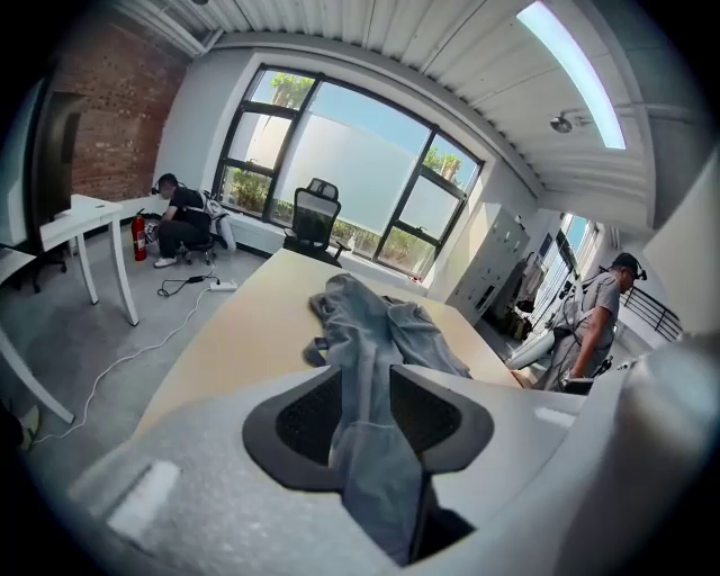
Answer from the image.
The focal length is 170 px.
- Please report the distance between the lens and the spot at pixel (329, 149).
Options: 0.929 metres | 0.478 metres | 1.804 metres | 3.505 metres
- 1.804 metres
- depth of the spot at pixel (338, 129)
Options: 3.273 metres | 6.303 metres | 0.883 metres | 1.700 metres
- 1.700 metres
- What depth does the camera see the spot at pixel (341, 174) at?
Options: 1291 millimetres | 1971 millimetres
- 1971 millimetres
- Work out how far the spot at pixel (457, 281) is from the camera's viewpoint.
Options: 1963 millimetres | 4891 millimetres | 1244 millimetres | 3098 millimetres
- 1963 millimetres
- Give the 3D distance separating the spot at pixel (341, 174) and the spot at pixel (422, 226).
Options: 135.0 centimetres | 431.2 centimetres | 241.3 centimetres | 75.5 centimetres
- 135.0 centimetres
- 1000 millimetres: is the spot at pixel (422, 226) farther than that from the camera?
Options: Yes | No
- Yes
